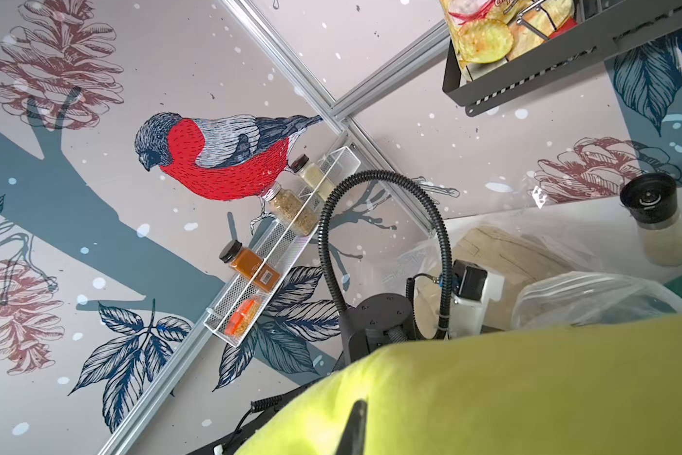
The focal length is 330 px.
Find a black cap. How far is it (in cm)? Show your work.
Position in the image: (649, 196)
Opposite edges: (647, 174), (649, 223)
Size in the image = sqrt((649 - 647)^2 + (223 - 174)^2) = 49 px
True size: about 6.6 cm
Depth = focal length * true size / size in the image = 330 * 6.6 / 49 = 44.4 cm
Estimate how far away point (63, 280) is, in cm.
53.1
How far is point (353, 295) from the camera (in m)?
0.87
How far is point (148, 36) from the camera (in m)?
0.63
